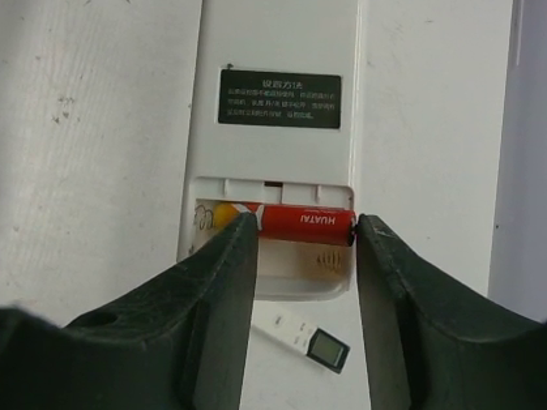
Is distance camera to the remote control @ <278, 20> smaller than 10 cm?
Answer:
Nope
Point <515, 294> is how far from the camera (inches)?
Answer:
~28.1 in
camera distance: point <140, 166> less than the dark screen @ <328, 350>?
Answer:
Yep
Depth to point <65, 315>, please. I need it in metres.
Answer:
~0.390 m
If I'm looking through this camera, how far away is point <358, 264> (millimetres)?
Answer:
~137 mm
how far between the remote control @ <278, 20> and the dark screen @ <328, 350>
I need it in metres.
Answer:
~0.401 m
